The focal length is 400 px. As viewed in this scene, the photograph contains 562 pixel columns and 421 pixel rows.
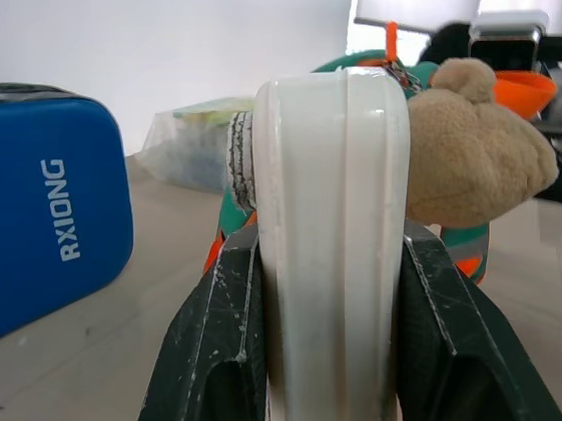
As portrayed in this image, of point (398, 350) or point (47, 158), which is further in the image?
point (47, 158)

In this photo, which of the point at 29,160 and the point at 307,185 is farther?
the point at 29,160

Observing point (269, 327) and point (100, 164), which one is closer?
point (269, 327)

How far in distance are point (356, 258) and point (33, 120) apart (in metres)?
0.330

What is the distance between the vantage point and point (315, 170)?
67mm

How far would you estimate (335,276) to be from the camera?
0.068m

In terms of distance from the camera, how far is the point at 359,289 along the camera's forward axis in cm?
6.8

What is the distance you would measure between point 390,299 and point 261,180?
31mm

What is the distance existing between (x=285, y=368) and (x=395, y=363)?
0.021 meters

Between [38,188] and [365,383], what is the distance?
1.119 ft

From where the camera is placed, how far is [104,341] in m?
0.335

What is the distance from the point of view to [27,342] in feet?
1.078

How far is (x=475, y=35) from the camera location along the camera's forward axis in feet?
0.896

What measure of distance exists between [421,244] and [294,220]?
0.025 metres

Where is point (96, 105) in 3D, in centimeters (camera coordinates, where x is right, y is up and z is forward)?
(-16.5, 9.5, 35.4)

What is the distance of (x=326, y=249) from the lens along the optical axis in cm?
6.8

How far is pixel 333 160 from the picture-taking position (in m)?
0.067

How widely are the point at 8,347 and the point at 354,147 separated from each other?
37.0 centimetres

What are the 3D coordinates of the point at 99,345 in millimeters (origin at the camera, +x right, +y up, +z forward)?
(-152, -114, 330)

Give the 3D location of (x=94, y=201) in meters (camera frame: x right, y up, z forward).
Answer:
(-0.178, 0.009, 0.377)

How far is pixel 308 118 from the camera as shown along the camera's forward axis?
0.067 m
